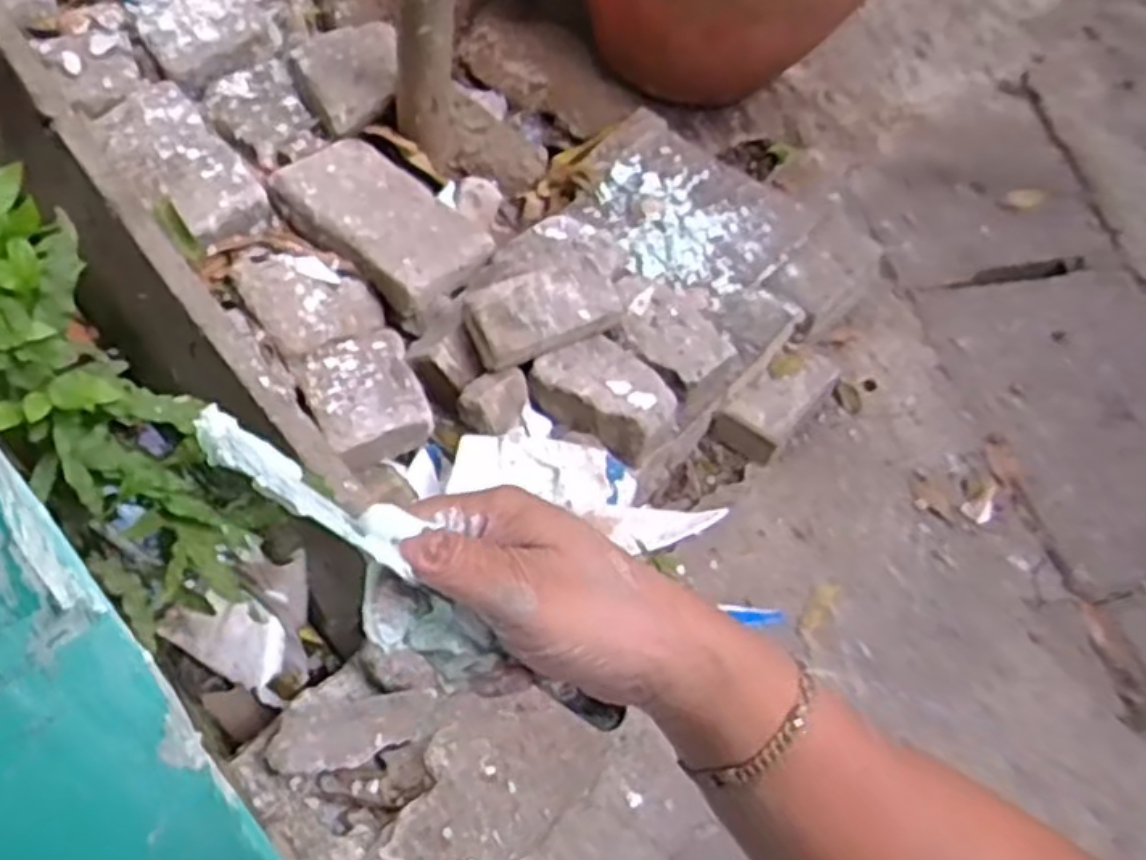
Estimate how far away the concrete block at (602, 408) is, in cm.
136.9
